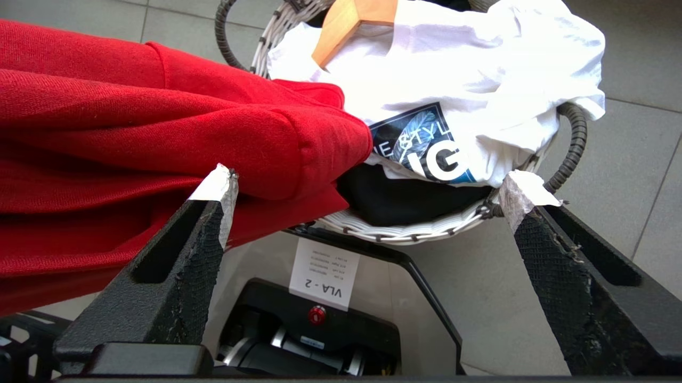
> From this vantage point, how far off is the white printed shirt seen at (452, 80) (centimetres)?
38.9 cm.
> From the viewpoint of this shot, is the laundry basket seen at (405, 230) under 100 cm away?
yes
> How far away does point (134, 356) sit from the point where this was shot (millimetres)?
It's roughly 57 mm from the lens.
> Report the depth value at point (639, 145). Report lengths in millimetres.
Around 657 mm.
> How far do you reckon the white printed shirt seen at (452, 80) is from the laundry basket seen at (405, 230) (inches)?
Somewhere around 7.5 in.
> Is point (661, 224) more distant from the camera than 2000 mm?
no
